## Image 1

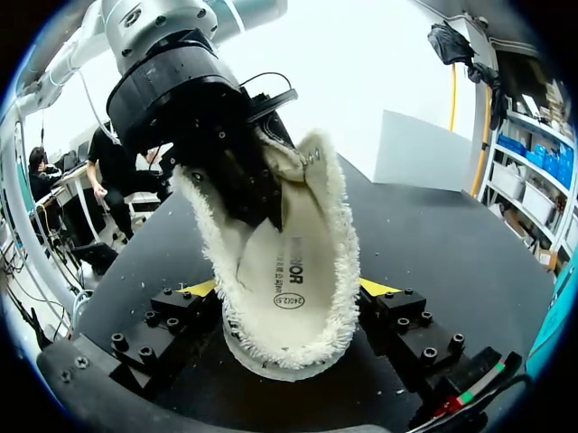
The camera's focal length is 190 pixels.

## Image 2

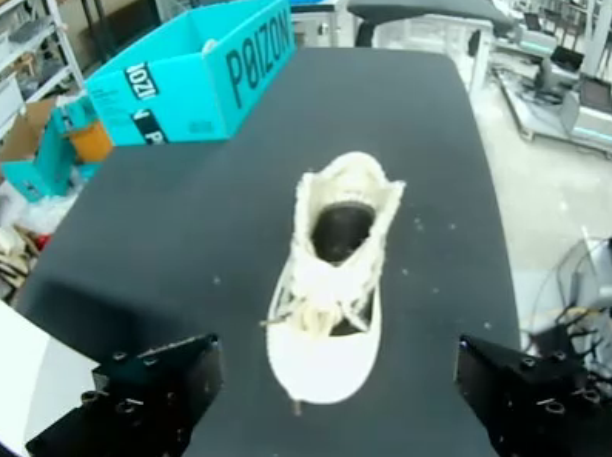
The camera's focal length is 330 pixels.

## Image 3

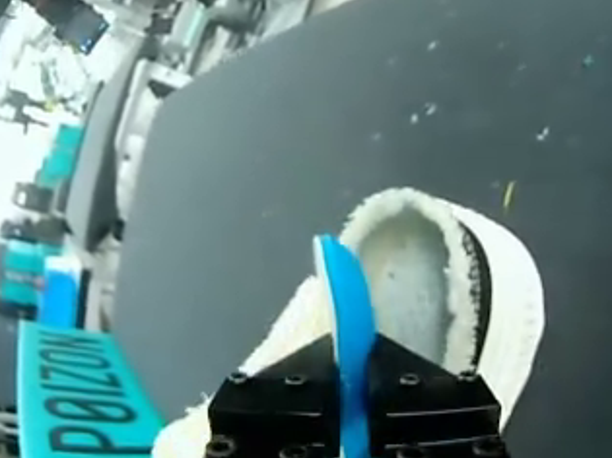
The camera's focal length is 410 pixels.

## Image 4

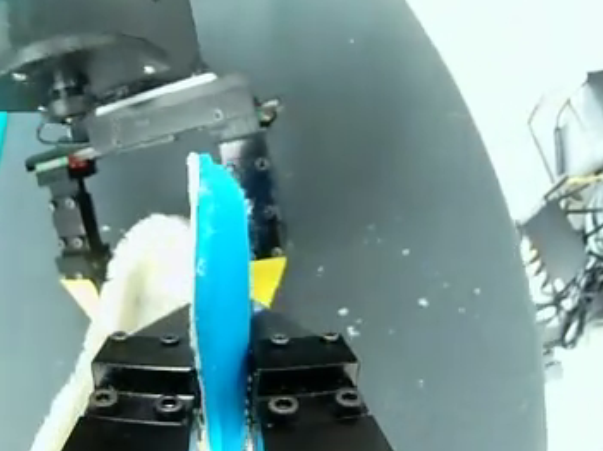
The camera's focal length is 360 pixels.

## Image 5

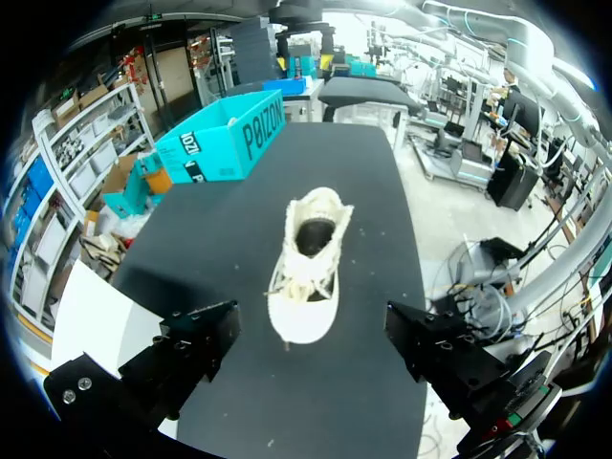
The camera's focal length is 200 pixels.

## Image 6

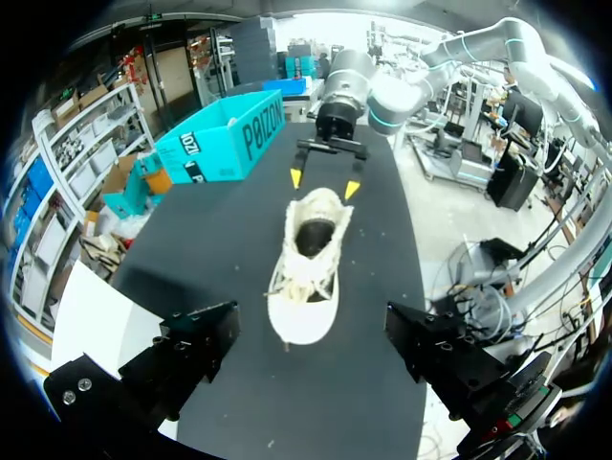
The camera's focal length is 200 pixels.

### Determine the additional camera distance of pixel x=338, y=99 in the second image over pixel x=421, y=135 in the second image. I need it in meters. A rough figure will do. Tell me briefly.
Around 0.09 m deeper.

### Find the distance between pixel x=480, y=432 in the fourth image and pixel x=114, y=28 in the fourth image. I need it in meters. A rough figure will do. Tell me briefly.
About 0.24 m apart.

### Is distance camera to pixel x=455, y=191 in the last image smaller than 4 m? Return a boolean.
True

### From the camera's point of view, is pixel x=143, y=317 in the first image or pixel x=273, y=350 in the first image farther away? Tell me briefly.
It would be pixel x=143, y=317 in the first image.

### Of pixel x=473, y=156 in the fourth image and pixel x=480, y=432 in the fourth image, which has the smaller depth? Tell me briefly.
Pixel x=480, y=432 in the fourth image is closer.

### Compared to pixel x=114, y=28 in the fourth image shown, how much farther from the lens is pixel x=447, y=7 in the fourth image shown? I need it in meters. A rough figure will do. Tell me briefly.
1.03 m more distance.

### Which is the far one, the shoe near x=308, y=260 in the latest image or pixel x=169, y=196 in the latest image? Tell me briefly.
Pixel x=169, y=196 in the latest image is the farther one.

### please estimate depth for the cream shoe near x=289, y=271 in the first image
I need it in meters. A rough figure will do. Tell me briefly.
That's 0.12 m.

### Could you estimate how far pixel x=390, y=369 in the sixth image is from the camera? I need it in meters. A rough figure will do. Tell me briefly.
About 0.22 m from the camera.

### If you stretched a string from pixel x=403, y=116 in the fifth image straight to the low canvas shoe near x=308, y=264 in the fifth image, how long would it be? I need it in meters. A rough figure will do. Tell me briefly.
They're about 1.39 m apart.

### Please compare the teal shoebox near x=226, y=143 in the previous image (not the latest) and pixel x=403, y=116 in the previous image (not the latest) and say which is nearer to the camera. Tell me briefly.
The teal shoebox near x=226, y=143 in the previous image (not the latest), I think.

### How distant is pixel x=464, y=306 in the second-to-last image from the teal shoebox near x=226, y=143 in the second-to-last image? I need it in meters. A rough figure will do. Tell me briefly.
roughly 1.20 m

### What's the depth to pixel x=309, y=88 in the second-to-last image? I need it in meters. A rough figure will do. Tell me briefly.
Somewhere near 1.34 m.

